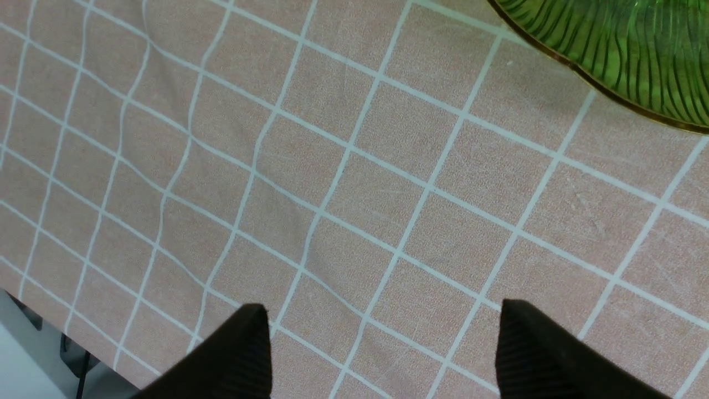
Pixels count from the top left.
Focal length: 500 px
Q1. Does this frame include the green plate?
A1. Yes

